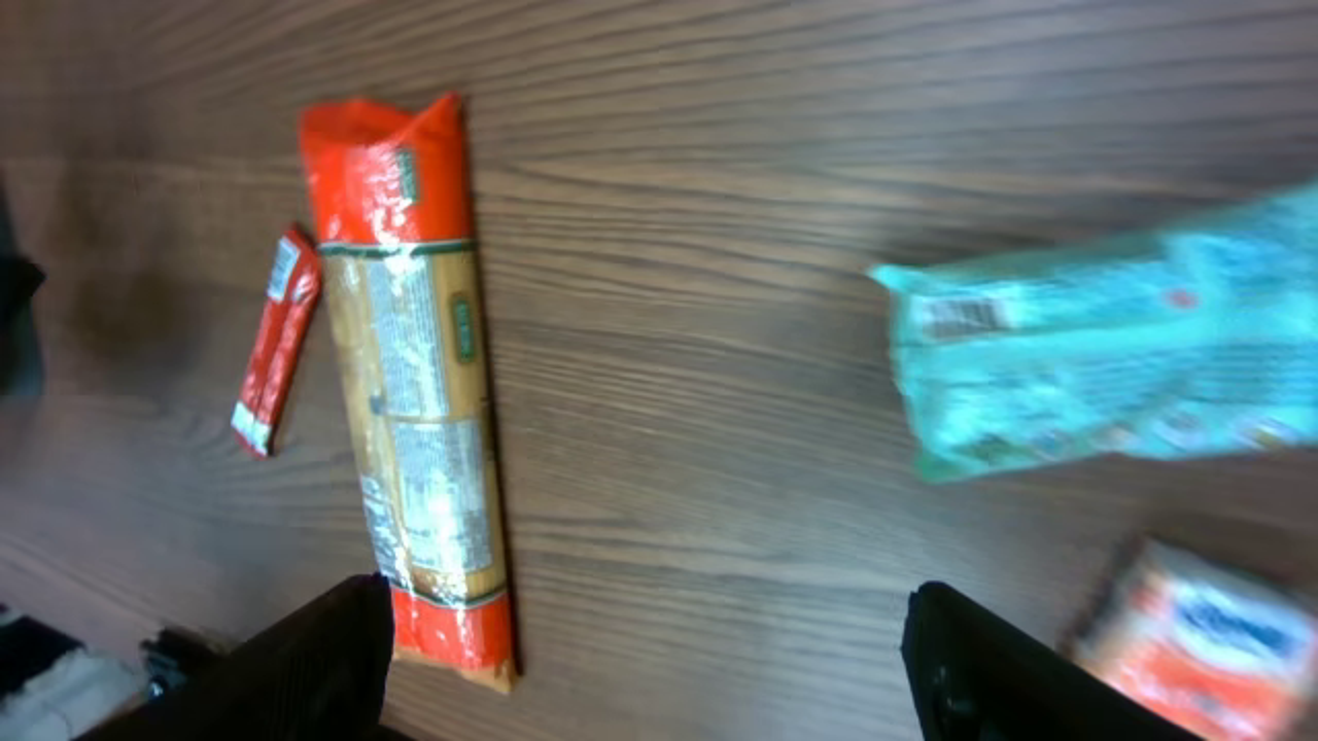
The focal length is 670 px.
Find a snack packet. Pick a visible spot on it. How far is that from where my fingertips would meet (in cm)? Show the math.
Where the fingertips would meet: pixel (651, 613), depth ≈ 9.5 cm
Snack packet: pixel (1123, 342), depth ≈ 20.2 cm
Forward = object depth - fingertip depth = 20.2 - 9.5 = 10.7 cm
Right of the fingertips ≈ 14.4 cm
Down from the fingertips ≈ -4.3 cm
Total distance = √(forward² + right² + down²) = √(10.7² + 14.4² + (-4.3)²) = 18.4 cm
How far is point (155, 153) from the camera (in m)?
0.39
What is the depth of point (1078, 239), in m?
0.22
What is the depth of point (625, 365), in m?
0.30
